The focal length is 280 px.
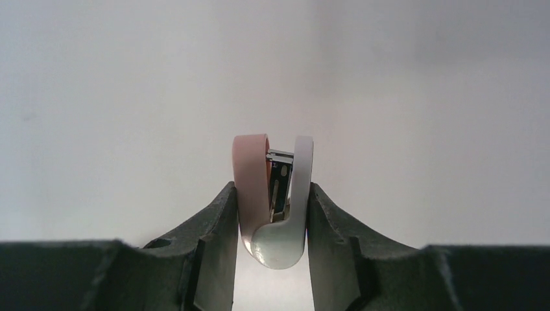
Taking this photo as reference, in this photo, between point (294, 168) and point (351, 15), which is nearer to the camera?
point (294, 168)

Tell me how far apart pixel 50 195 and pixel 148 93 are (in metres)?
0.23

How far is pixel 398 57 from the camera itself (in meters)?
0.24

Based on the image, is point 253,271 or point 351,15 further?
point 253,271

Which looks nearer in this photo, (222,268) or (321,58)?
(222,268)

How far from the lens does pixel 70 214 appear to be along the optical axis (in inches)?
14.97

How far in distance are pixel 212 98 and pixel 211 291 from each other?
0.814 feet

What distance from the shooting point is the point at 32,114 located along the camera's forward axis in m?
0.39

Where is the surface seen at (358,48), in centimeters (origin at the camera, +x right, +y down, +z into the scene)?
(7.2, -9.5, 24.6)

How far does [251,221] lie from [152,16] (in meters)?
0.29

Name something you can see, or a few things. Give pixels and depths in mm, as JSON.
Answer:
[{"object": "stapler", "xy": [299, 188], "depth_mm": 124}]

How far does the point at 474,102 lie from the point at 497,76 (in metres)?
0.02

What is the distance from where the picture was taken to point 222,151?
0.30 m

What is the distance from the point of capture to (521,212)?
8.52 inches

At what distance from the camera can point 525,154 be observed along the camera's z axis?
213mm

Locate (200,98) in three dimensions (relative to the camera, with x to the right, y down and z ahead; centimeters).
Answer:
(-8.3, -6.2, 30.1)

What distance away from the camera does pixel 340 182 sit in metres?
0.26

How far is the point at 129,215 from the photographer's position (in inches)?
13.63
